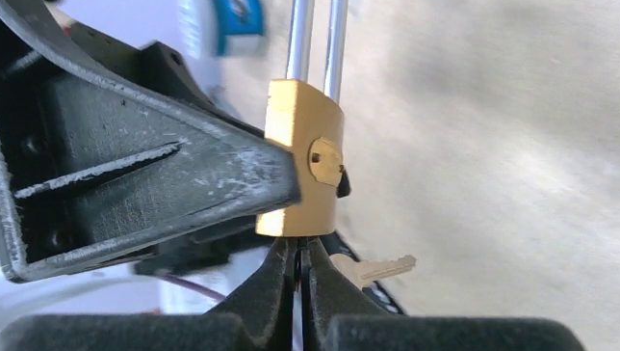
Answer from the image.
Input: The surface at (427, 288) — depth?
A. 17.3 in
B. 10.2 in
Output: B
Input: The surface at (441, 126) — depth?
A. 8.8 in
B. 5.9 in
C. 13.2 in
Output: A
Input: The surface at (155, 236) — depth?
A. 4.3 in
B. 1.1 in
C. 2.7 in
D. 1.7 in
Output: A
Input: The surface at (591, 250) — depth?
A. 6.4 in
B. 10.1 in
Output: A
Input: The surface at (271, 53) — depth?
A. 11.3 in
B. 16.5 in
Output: B
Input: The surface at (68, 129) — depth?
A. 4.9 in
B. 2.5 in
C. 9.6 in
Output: A
